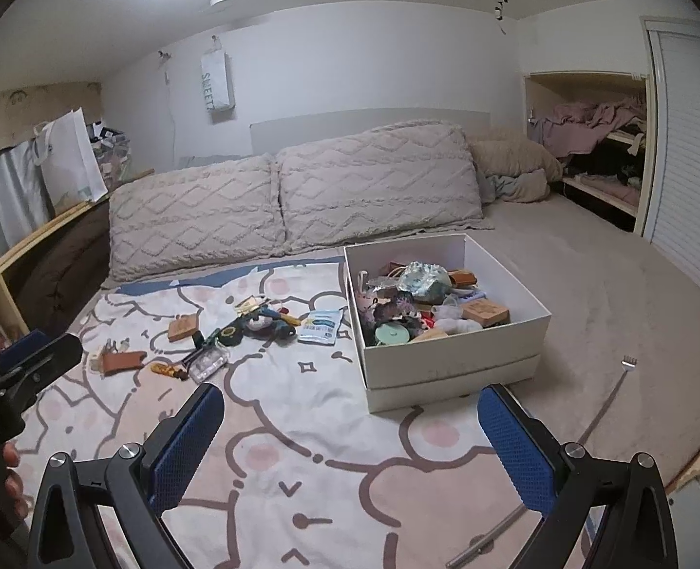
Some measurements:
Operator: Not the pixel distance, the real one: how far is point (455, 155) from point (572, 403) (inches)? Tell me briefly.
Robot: Roughly 33.7 inches in a straight line.
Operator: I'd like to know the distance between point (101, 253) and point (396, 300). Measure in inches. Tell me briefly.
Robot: approx 40.0 inches
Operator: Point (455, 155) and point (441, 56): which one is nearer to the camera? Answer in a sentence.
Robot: The closer one is point (455, 155).
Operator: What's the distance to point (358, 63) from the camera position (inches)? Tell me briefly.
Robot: Depth: 42.9 inches.
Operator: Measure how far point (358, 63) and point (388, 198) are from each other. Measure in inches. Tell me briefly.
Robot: Roughly 29.8 inches in a straight line.
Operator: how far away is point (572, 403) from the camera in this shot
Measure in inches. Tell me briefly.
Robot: Somewhere near 12.7 inches.
